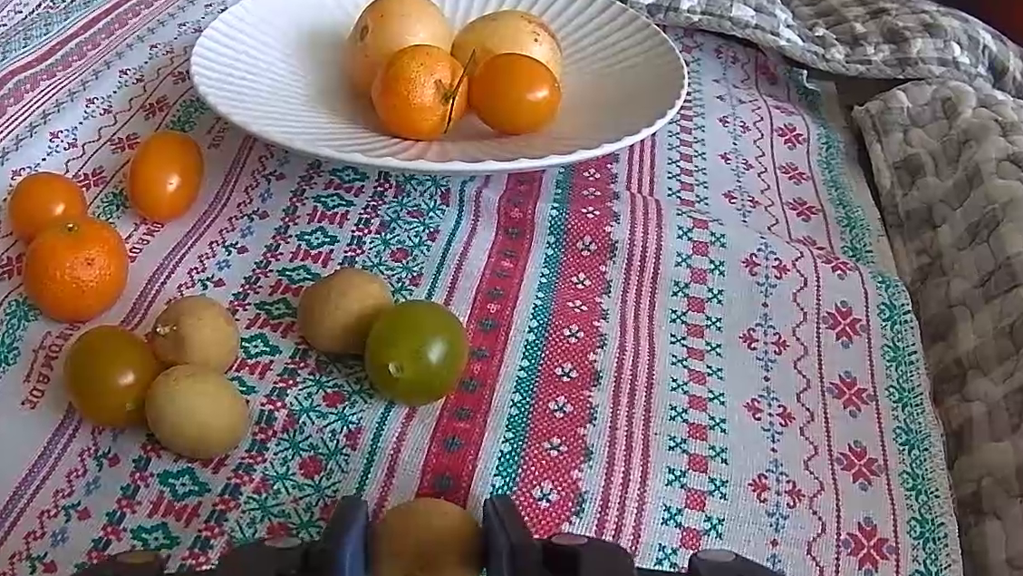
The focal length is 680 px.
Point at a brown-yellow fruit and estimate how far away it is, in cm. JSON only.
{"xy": [427, 544], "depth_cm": 12.8}
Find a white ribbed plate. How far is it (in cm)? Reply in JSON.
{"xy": [265, 62], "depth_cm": 27.6}
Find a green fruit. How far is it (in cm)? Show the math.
Pixel: (417, 348)
Opposite edges: (403, 402), (429, 301)
Size in pixels = sqrt((429 - 403)^2 + (402 - 301)^2) = 104 px
Real size ≈ 2.8 cm
Distance from the camera = focal length * real size / size in pixels = 680 * 2.8 / 104 = 18.3 cm
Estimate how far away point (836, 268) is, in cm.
21.7
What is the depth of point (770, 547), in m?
0.16
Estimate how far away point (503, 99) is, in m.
0.24
